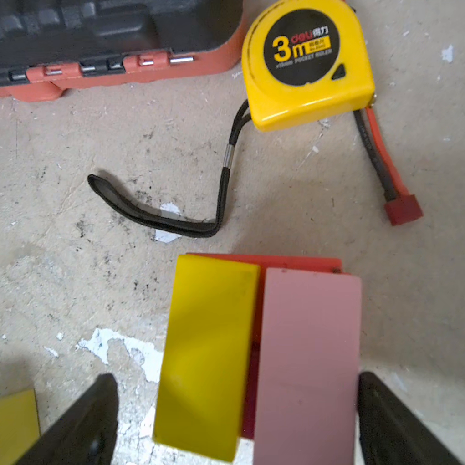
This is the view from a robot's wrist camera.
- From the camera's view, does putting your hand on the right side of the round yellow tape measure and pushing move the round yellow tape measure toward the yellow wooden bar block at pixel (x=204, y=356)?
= yes
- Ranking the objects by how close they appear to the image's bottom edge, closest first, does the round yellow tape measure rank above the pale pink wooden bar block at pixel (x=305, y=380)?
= no
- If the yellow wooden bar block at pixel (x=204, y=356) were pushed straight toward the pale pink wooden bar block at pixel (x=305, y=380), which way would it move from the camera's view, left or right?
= right
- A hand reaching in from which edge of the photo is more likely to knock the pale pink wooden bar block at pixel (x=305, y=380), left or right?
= right
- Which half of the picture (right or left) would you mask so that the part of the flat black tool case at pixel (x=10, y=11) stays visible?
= right
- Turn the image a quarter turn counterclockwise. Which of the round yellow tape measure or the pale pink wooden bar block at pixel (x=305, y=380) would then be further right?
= the pale pink wooden bar block
